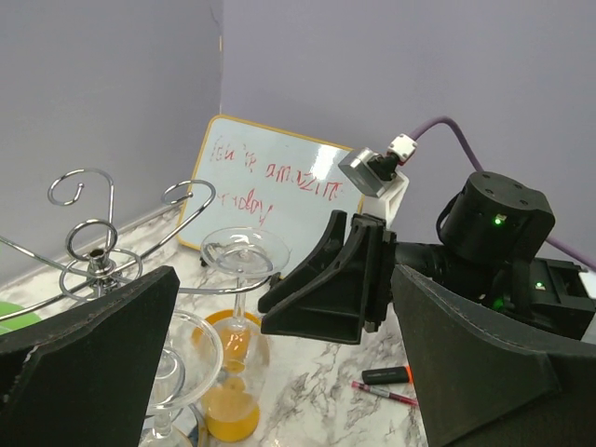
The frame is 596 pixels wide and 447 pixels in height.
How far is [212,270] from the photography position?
733 mm

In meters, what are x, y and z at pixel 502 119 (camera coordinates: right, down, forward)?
(0.324, -0.174, 0.582)

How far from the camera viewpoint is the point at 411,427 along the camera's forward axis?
537 millimetres

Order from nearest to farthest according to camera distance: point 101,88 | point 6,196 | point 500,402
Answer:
1. point 500,402
2. point 6,196
3. point 101,88

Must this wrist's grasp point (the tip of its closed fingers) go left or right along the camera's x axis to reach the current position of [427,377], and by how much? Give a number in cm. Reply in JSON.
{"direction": "right", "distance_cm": 4.6}

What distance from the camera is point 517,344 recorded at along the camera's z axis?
7.2 cm

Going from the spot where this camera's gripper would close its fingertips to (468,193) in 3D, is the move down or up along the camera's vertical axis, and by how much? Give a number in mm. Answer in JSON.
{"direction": "up", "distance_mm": 46}

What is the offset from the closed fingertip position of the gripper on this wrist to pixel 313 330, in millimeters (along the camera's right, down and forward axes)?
(17, 64, 147)

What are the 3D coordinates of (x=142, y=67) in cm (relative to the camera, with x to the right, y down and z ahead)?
(-29.7, -30.2, 67.9)

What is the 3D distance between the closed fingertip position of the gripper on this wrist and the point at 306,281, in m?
0.194

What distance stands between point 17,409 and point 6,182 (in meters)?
0.666

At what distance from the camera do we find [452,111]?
617 millimetres

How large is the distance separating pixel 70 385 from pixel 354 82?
69.8cm

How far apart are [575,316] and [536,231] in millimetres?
78

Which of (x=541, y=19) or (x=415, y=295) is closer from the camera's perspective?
(x=415, y=295)

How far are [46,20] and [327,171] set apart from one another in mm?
495

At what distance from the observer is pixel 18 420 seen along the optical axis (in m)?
0.066

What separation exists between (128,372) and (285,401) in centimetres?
48.6

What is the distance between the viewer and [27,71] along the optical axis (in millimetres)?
530

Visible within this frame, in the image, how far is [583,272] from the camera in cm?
31.9

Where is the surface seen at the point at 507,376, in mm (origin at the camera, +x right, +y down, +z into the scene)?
(39, 28, 69)

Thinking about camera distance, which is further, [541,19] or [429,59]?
[429,59]

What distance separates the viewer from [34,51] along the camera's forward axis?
0.526 m

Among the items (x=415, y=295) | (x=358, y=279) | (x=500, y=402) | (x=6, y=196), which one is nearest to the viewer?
(x=500, y=402)

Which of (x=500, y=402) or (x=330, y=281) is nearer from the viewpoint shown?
(x=500, y=402)

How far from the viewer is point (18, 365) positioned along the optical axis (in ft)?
0.216

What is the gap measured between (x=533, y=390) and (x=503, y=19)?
60.9 cm
